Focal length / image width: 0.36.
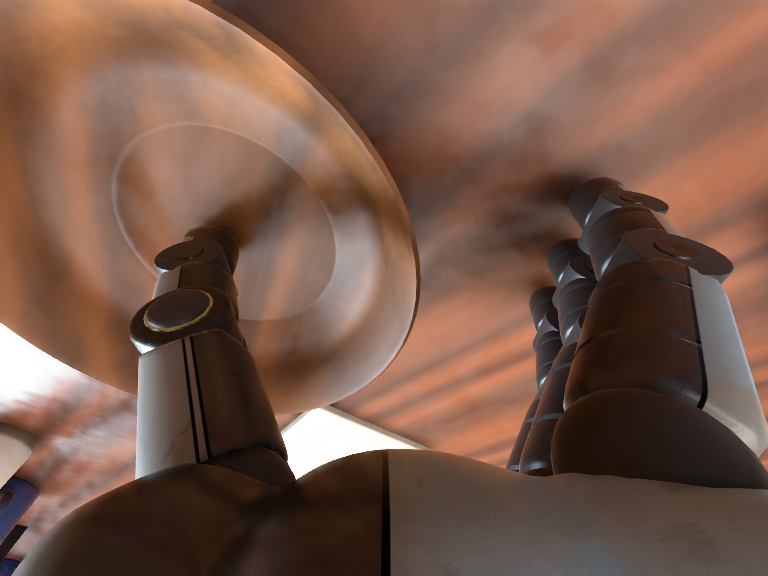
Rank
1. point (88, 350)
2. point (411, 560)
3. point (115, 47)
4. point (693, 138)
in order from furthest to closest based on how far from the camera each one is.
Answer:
point (88, 350) > point (693, 138) > point (115, 47) > point (411, 560)

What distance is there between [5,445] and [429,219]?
45.0 centimetres

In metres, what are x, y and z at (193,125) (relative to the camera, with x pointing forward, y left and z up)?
(0.130, 0.082, 0.070)

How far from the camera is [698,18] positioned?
111 millimetres

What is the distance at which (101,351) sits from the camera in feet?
0.560

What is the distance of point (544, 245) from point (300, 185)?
0.442 feet

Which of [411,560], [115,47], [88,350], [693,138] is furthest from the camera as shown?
[88,350]

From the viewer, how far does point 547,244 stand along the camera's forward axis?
169 millimetres

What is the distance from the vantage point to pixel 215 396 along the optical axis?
73 millimetres

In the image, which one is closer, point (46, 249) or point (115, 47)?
point (115, 47)

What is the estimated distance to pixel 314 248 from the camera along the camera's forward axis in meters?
0.166

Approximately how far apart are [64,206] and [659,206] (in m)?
0.253

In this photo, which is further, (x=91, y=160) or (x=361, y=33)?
(x=91, y=160)

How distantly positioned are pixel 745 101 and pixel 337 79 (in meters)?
0.171

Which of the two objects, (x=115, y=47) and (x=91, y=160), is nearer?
(x=115, y=47)

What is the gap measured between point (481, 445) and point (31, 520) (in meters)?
0.732

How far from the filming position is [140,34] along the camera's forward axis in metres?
0.096

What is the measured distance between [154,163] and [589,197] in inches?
7.61

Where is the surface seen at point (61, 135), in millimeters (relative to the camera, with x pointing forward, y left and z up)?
(126, 135, 64)

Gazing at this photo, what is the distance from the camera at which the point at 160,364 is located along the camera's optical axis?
0.080 meters

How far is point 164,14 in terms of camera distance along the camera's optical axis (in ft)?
0.269

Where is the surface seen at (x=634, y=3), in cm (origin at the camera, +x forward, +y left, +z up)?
(10.9, -9.1, 10.3)

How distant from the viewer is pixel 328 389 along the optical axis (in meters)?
0.181
